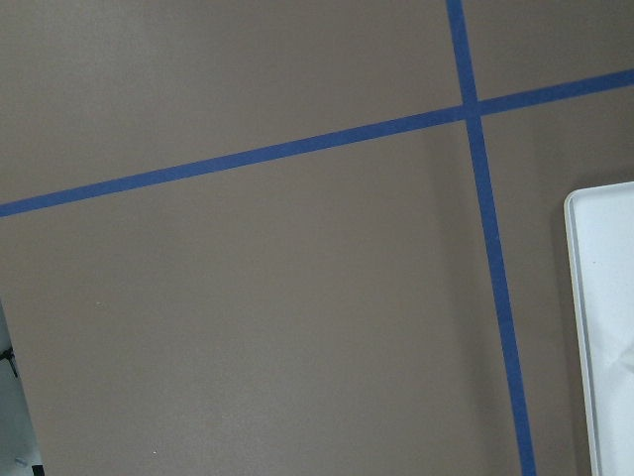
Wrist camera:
How much distance separates the camera from the surface at 504,390?
Options: 7 inches | 13 inches | 46 inches | 24 inches
Answer: 13 inches
Determine whether the surface at 356,382 is located at a distance greater than 20 inches from the camera.
Options: No | Yes
Answer: No
What's the straight distance from the surface at 499,95 over to the surface at 184,298?
Options: 11 inches | 5 inches | 21 inches | 3 inches
Answer: 11 inches
Which one's nearer, the surface at 499,95 or the surface at 184,298?
Options: the surface at 184,298 | the surface at 499,95
Answer: the surface at 499,95
